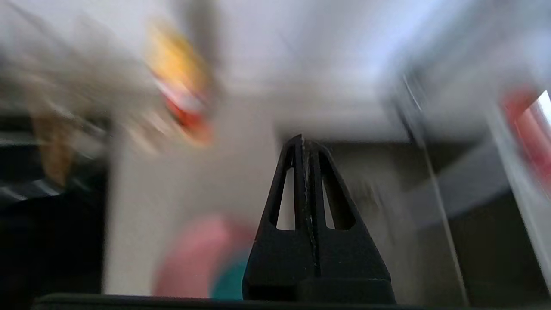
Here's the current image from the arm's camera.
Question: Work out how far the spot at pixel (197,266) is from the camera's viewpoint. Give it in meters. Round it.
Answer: about 0.43 meters

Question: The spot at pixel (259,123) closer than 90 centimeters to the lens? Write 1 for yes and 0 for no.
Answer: 1

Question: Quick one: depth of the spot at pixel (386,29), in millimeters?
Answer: about 475 millimeters

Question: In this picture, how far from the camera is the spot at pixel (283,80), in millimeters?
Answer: about 557 millimeters

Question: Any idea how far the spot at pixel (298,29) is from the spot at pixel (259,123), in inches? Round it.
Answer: about 8 inches

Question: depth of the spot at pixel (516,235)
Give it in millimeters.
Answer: about 599 millimeters

